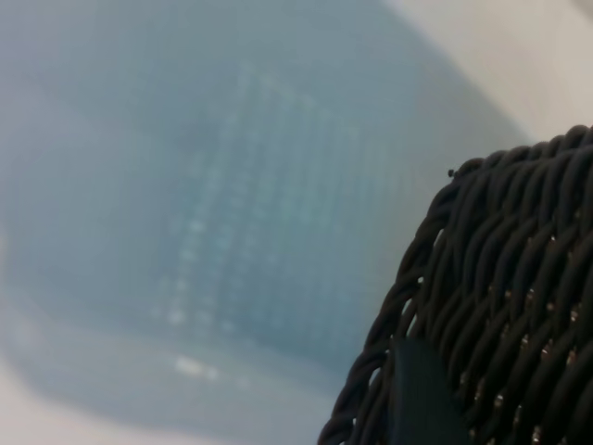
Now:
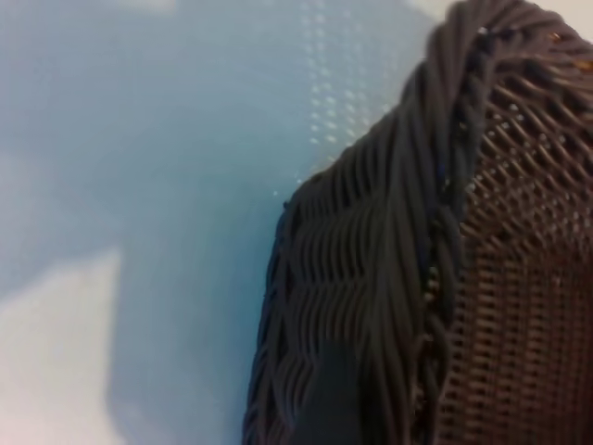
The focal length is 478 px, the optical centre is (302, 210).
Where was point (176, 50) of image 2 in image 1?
out of view
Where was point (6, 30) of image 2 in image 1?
out of view
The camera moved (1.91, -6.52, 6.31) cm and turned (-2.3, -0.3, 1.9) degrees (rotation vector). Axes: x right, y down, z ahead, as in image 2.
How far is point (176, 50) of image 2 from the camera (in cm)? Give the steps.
In image 1: out of view, so can't triangulate
Depth ≈ 18.6 cm
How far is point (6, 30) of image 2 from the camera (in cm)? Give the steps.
In image 1: out of view, so can't triangulate
Depth ≈ 15.4 cm
